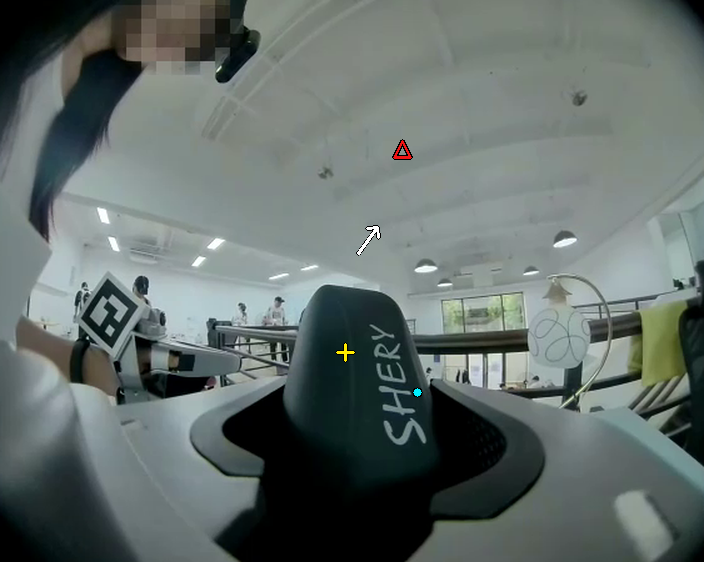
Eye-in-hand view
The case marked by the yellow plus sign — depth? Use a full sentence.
From the lens, the case marked by the yellow plus sign is about 0.08 metres away.
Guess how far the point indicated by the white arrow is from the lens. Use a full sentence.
The z-distance from the camera to the point indicated by the white arrow is 4.59 metres.
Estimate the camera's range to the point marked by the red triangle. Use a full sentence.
The image puts the point marked by the red triangle at a depth of 2.58 metres.
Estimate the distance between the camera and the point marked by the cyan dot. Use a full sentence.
Along the camera's viewing axis, the point marked by the cyan dot is 0.07 metres out.
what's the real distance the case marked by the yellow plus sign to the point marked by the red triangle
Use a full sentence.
The point marked by the red triangle lies at a distance from the case marked by the yellow plus sign of about 3.37 metres.
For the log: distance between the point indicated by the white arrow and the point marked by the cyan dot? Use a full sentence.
Going straight from the point indicated by the white arrow to the point marked by the cyan dot covers 4.76 metres.
